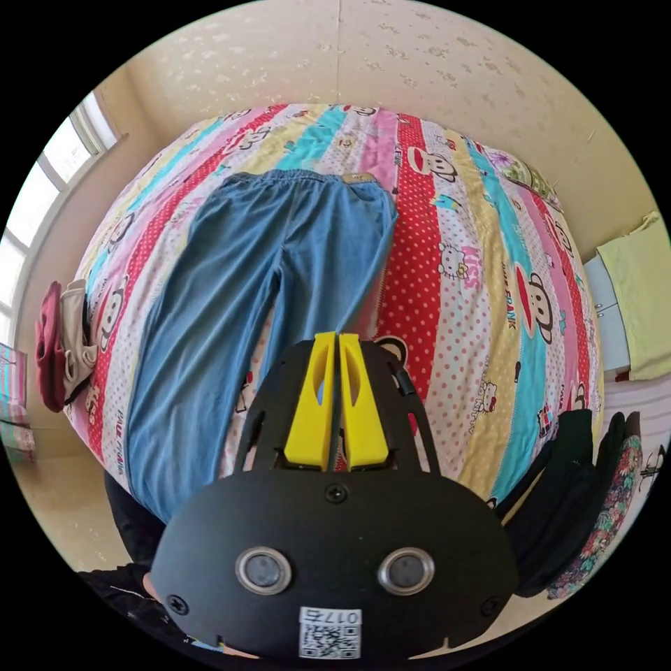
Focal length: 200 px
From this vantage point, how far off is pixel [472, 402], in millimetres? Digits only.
312
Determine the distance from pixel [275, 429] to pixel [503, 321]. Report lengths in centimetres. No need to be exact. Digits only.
49
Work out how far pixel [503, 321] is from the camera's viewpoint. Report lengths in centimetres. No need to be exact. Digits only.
34
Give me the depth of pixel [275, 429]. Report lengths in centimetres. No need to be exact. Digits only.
7
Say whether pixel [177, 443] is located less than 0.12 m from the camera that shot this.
No.
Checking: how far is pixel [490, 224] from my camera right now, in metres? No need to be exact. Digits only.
0.41
